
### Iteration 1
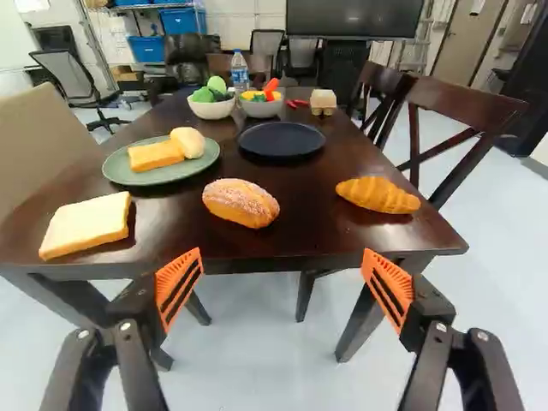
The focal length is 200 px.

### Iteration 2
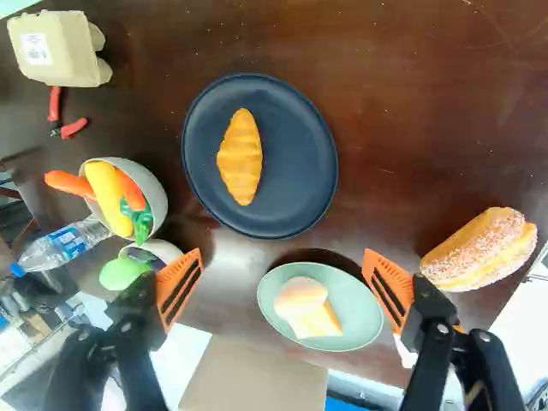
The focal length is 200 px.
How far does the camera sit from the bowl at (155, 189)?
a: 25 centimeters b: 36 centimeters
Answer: b
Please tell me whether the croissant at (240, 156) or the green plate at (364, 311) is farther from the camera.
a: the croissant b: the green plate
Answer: b
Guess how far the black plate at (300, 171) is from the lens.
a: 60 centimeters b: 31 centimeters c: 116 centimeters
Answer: b
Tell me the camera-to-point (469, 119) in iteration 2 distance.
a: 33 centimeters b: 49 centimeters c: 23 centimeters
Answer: c
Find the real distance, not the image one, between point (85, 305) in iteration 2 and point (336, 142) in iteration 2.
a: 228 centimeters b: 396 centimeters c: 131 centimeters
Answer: b
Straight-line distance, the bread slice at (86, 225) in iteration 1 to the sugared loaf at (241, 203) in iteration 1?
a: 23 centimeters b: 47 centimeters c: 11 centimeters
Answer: a
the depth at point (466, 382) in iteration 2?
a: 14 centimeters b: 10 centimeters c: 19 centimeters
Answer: b
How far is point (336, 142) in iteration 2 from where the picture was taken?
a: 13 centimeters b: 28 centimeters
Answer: b
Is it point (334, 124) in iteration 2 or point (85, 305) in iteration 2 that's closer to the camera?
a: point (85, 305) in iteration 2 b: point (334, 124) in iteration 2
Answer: b
